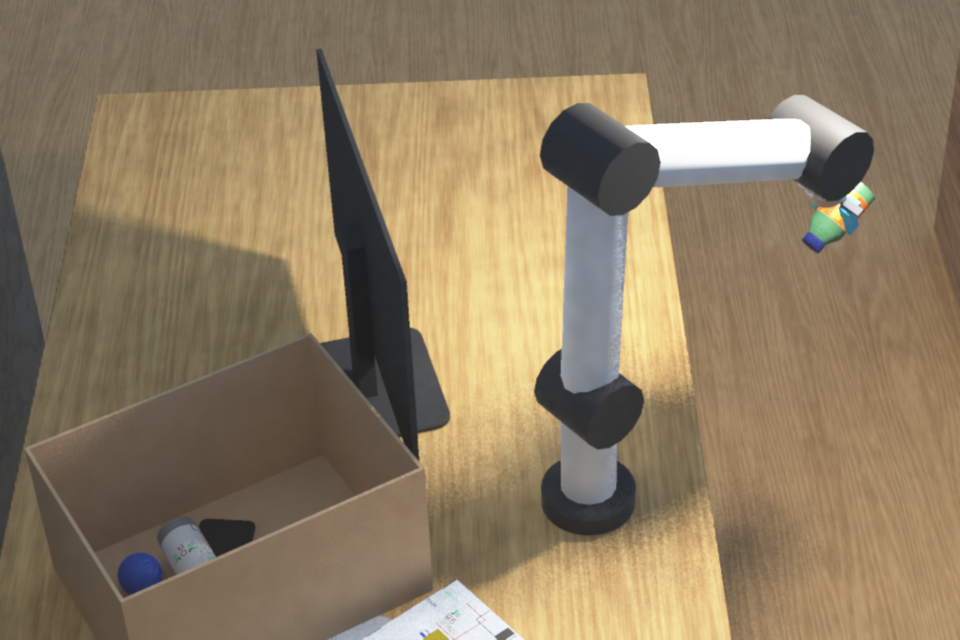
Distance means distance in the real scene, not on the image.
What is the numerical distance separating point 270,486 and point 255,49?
219.8cm

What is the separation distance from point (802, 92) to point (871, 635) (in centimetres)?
158.3

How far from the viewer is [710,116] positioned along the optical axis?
4.515m

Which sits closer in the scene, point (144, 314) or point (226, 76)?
point (144, 314)

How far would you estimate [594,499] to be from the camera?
2.676 m

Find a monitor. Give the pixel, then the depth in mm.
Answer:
[375,292], 2710 mm

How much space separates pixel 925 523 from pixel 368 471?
1300mm

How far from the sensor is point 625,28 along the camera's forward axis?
4.797 m

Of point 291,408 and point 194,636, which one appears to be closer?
point 194,636

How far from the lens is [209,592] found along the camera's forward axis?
2.399m

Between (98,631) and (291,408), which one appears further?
(291,408)

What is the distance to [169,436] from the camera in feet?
8.663

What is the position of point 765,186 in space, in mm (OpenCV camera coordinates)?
(603, -282, 4315)

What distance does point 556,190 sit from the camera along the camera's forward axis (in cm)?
325.9

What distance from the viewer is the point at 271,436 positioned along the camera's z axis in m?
2.740

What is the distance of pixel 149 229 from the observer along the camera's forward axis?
10.548 feet

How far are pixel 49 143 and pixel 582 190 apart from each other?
7.977ft

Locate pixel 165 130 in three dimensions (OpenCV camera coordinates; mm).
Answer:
(-527, -317, 3419)
